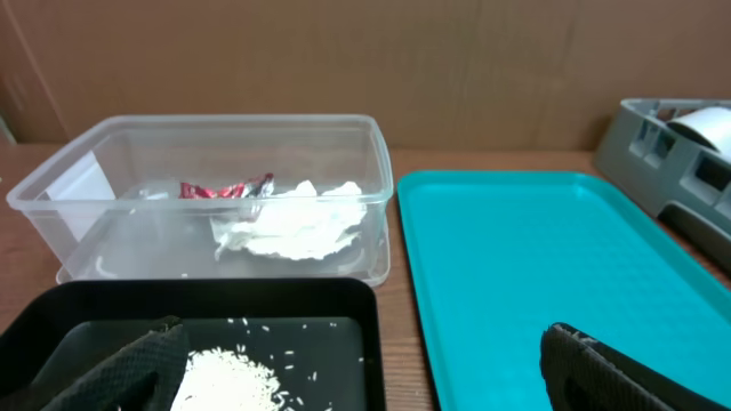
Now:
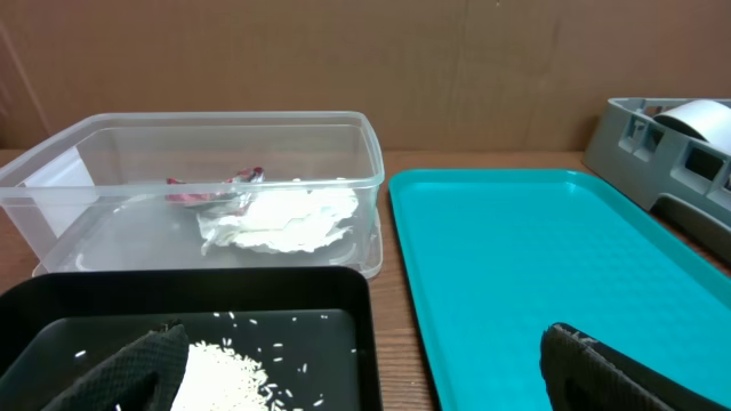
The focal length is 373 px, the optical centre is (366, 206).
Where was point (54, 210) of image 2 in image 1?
[76, 220]
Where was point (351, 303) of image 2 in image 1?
[358, 311]
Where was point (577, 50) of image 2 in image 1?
[591, 50]
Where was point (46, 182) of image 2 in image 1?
[66, 188]
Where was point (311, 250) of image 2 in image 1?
[320, 257]
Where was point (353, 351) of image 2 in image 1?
[360, 359]
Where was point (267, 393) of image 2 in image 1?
[280, 400]
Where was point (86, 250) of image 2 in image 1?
[105, 253]
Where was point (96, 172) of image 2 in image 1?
[112, 175]
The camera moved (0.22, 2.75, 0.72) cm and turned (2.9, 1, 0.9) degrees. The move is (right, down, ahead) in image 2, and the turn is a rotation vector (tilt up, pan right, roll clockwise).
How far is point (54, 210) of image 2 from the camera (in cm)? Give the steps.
Match in image 1: (76, 220)
Lens distortion: small
With the camera's turn undone = (76, 220) rotated by (-2.9, -1, -0.9) degrees = (65, 244)
Parallax in y = 244 - 210 = 34 px
Pixels from centre = 244 - 206 = 38 px
Depth = (focal length * move down - pixels from centre * move ahead) / parallax = (373 * 2.75 - 38 * 0.72) / 34 = (1025.75 - 27.36) / 34 = 998.39 / 34 = 29.4 cm
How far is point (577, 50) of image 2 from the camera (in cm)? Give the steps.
Match in image 1: (591, 50)
Lens distortion: small
With the camera's turn undone = (591, 50) rotated by (-2.9, -1, -0.9) degrees = (576, 70)
Parallax in y = 70 - 50 = 20 px
Pixels from centre = 70 - 206 = -136 px
Depth = (focal length * move down - pixels from centre * move ahead) / parallax = (373 * 2.75 - (-136) * 0.72) / 20 = (1025.75 - (-97.92)) / 20 = 1123.67 / 20 = 56.2 cm
